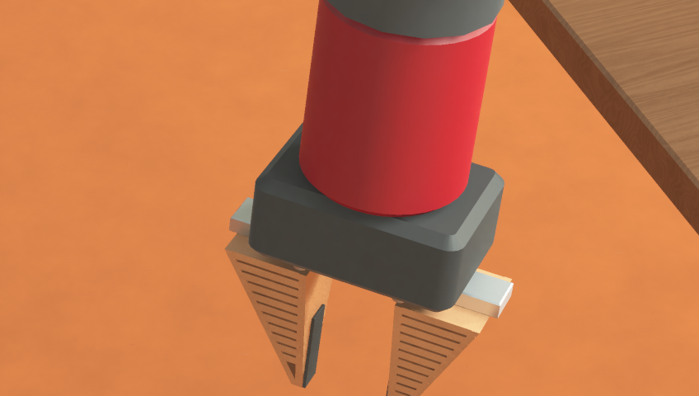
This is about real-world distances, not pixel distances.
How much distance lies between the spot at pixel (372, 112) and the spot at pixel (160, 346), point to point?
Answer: 1407 millimetres.
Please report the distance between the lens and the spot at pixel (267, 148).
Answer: 2325 millimetres.
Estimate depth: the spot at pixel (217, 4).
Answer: 2506 millimetres.
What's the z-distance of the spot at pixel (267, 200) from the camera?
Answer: 754 millimetres.
